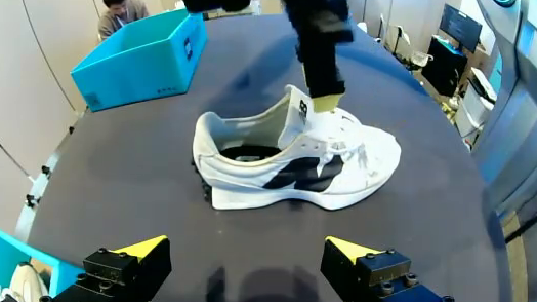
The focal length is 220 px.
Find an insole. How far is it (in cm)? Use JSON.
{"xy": [246, 152], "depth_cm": 28.8}
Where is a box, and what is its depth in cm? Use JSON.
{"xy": [146, 61], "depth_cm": 39.4}
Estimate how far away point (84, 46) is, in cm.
157.3
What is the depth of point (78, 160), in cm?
37.5
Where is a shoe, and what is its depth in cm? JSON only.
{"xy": [289, 152], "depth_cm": 21.8}
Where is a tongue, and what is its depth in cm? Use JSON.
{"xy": [301, 107], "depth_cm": 23.2}
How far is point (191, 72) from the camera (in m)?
0.503
